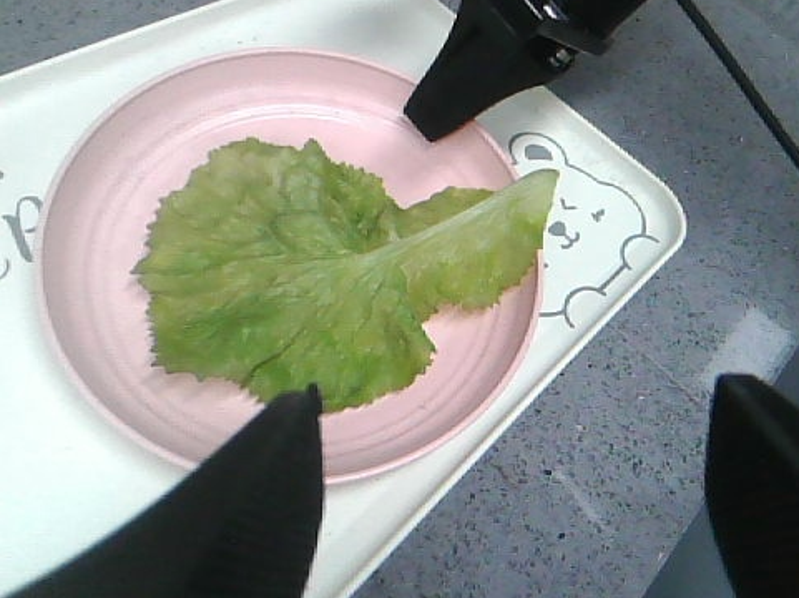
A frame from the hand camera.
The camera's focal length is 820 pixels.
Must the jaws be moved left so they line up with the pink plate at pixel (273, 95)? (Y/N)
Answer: Y
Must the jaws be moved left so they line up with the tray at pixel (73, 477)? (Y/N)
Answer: Y
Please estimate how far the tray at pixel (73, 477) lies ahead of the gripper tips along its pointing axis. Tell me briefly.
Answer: Around 0.136 meters forward.
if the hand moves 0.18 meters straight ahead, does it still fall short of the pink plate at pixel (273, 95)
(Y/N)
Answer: Y
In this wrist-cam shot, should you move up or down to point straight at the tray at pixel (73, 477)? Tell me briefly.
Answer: Direction: down.
